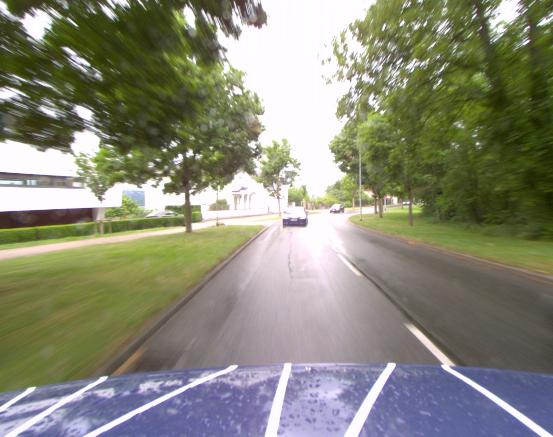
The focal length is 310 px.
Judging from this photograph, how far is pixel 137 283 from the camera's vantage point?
602cm

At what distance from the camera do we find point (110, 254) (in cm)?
978

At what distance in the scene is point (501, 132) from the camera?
10503mm

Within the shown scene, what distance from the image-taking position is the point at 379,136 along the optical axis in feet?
64.4

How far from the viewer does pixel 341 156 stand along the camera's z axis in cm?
2867

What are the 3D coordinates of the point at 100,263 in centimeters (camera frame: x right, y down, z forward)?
(-452, 115, 815)

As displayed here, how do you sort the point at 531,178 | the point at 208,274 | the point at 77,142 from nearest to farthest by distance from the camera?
1. the point at 77,142
2. the point at 208,274
3. the point at 531,178

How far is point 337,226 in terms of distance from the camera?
23.4m

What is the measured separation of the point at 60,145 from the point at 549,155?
576 inches

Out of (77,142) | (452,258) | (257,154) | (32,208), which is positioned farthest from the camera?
(32,208)

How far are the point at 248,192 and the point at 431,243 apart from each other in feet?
121

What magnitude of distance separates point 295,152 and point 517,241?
29.1 metres

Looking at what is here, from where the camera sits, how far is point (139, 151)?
21.6 ft

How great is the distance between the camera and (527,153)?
9757 mm

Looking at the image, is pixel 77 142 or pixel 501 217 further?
pixel 501 217

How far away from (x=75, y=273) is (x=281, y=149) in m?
30.2

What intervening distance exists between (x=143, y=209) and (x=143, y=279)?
1472 inches

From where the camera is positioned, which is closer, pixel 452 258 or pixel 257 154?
pixel 452 258

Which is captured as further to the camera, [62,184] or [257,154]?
[62,184]

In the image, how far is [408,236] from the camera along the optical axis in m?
13.9

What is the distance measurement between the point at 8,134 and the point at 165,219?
19.9 metres

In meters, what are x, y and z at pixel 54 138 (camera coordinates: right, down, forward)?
(-4.82, -1.74, 6.88)

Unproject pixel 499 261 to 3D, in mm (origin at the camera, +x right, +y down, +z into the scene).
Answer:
(5708, 1092, 7619)
